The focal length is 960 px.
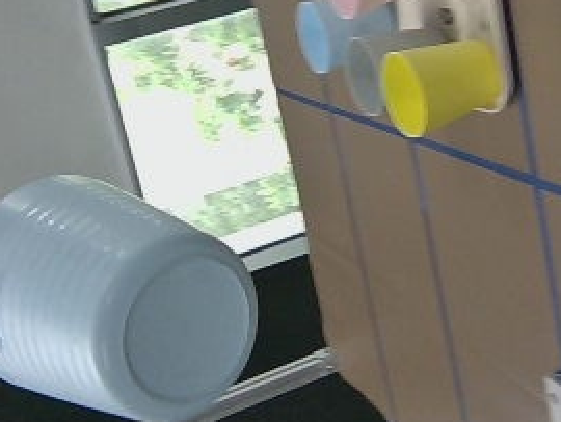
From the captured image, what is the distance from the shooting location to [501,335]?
99.3 centimetres

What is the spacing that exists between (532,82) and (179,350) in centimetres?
54.4

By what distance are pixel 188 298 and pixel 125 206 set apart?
41mm

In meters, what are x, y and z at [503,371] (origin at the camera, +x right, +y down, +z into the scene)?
(0.234, 0.167, 1.015)

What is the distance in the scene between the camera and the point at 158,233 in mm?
300

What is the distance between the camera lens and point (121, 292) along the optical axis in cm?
29.1

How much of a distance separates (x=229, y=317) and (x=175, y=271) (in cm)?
2.5

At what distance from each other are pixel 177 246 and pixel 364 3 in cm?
59.3

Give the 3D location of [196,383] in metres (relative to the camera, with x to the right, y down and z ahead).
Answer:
(-0.026, 0.054, 0.310)

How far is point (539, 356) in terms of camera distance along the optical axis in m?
0.925

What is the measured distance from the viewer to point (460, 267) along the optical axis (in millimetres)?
1034

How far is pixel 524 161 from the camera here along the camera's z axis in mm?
827

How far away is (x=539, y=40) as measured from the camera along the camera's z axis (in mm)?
741

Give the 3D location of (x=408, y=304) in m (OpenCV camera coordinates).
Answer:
(0.162, 0.117, 1.224)

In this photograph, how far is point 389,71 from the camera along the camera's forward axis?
2.689 ft

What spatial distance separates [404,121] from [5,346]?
555mm

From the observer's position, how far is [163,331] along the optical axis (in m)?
0.300

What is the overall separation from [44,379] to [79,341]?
1.24 inches
